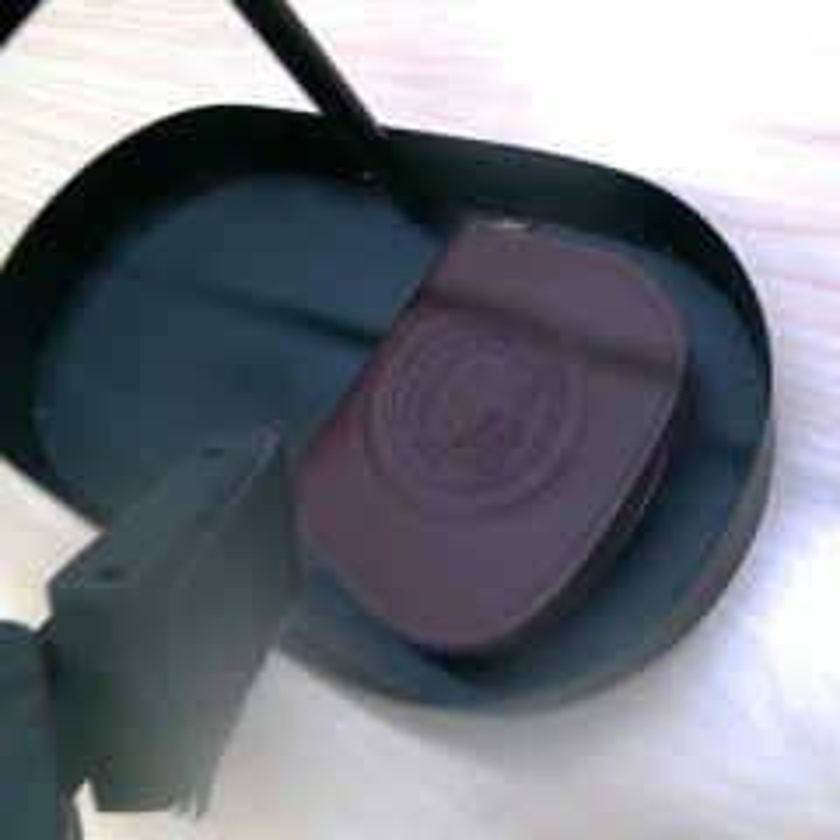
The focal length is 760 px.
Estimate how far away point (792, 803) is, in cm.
16.1
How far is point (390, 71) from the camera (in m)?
0.310
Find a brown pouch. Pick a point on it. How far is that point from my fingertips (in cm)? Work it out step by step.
Where the fingertips would meet: at (577, 463), depth ≈ 11.2 cm
Brown pouch: at (484, 463), depth ≈ 18.6 cm
Forward = object depth - fingertip depth = 18.6 - 11.2 = 7.4 cm
Right of the fingertips ≈ -1.7 cm
Down from the fingertips ≈ 0.4 cm
Straight-line distance = sqrt(forward^2 + right^2 + down^2) = sqrt(7.4^2 + (-1.7)^2 + 0.4^2) = 7.6 cm
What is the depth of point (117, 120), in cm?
36.9
